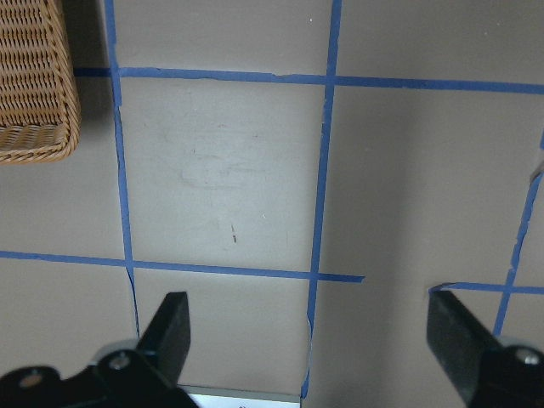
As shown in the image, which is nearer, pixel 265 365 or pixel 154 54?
pixel 154 54

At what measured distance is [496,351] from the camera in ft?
0.34

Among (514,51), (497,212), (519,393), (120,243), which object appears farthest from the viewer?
(120,243)

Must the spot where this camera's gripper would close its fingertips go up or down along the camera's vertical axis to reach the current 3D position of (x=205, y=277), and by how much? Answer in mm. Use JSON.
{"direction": "down", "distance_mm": 59}

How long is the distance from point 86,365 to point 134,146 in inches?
13.36

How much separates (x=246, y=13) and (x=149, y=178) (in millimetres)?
219

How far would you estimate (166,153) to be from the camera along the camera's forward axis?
46.9cm

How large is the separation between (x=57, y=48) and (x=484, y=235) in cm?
50.2

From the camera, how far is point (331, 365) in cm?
54.7

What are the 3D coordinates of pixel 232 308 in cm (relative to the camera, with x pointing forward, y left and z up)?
(52.9, 6.2, -14.1)

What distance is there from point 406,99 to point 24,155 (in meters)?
0.41

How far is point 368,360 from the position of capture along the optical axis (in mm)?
541

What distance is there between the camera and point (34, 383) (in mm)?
90

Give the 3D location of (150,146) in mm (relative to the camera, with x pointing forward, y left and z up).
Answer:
(468, 150, 66)

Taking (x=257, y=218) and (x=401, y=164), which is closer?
(x=401, y=164)

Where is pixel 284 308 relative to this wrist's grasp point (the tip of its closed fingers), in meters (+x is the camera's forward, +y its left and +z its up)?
(0.364, 0.004, -0.100)

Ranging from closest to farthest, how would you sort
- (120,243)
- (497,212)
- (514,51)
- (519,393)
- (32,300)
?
1. (519,393)
2. (514,51)
3. (497,212)
4. (120,243)
5. (32,300)

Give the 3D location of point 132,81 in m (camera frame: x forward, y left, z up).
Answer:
(0.446, 0.164, 0.136)

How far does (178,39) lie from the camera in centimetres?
42.9

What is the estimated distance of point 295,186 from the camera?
47.1 centimetres

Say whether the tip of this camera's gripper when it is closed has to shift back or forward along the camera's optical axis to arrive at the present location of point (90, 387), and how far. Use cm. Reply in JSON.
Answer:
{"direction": "back", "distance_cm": 6.6}

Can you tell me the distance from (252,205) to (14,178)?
0.980ft

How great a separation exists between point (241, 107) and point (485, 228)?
319 mm

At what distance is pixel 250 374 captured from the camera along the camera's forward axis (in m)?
0.56

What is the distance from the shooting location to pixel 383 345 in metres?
0.53

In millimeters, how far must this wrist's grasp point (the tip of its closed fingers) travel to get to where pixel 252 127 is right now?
322

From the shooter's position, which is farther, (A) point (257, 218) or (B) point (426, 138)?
(A) point (257, 218)
